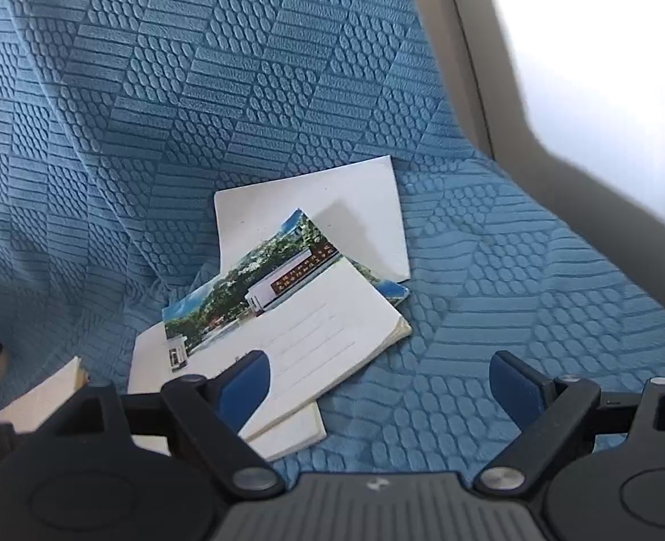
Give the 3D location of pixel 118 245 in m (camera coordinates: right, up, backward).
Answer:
(-0.244, 0.026, -0.434)

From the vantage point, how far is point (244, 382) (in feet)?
0.371

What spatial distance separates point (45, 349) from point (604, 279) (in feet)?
2.027

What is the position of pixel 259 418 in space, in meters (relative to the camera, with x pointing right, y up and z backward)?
(-0.048, -0.095, -0.257)

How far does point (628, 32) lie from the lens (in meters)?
0.205

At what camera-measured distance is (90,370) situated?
0.391 m

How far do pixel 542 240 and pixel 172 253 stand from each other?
348 mm

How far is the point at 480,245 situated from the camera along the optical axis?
29.2 centimetres

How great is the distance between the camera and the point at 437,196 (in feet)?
1.201

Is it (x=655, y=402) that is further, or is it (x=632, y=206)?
(x=632, y=206)

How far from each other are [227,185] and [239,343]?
185 millimetres

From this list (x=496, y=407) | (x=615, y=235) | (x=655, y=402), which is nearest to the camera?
(x=655, y=402)

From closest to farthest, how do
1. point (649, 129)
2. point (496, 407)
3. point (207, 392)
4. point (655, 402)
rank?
point (655, 402) < point (207, 392) < point (496, 407) < point (649, 129)

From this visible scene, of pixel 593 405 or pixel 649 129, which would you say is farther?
pixel 649 129

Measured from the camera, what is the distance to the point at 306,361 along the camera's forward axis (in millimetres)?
278

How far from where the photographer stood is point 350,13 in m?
0.322

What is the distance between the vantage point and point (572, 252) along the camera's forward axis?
0.830 feet

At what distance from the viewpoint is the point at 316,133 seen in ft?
1.289

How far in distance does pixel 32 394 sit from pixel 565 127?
59.8 centimetres

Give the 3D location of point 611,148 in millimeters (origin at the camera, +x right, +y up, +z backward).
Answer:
(242, 107, -298)

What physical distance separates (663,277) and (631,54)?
0.667 ft

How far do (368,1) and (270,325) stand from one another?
0.288m

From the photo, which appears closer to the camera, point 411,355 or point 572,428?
point 572,428
